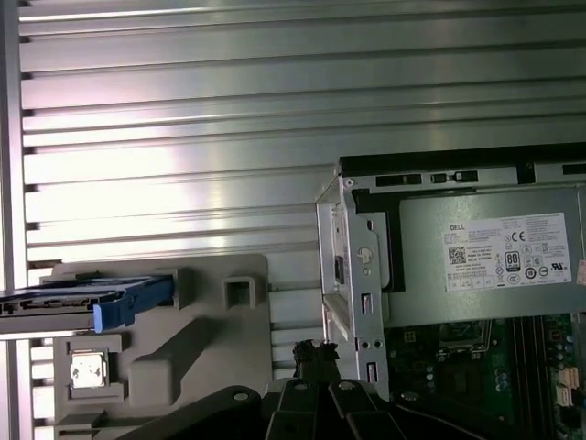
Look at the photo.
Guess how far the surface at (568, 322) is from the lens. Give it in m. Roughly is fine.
0.36
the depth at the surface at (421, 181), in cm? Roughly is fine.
21
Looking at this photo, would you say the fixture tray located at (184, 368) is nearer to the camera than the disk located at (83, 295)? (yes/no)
no
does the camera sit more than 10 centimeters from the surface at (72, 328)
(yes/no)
yes
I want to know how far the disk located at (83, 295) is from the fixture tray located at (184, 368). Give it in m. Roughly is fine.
0.09
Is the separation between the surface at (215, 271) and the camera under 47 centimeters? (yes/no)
yes
